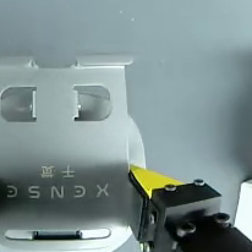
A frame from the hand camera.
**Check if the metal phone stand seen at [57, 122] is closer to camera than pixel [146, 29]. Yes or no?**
yes

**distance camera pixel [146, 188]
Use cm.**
9.3 centimetres

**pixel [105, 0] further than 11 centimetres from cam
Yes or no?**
yes

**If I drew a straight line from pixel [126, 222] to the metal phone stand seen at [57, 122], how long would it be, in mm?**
55 millimetres

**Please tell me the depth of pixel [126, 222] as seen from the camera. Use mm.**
111 millimetres

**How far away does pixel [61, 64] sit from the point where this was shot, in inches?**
9.5 inches

